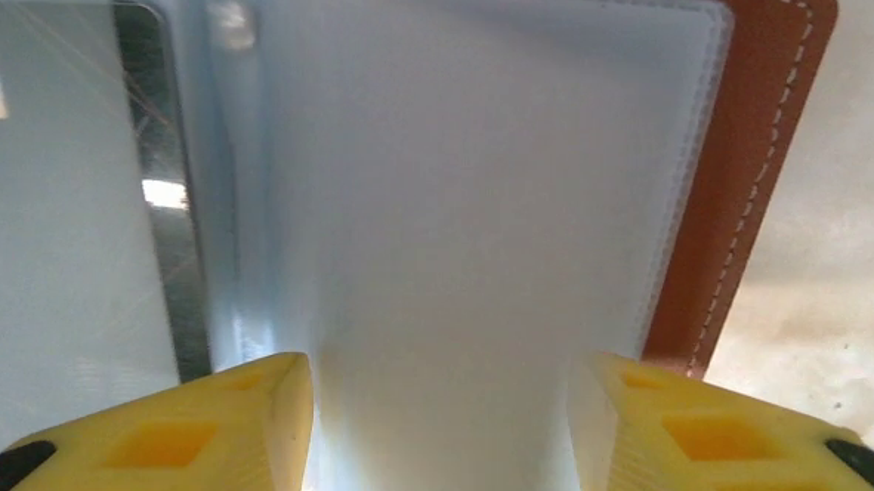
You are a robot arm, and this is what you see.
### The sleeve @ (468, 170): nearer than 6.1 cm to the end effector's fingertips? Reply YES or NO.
YES

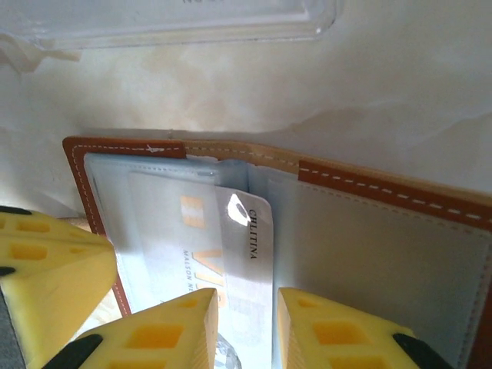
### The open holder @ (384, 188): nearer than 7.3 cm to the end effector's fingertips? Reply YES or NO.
YES

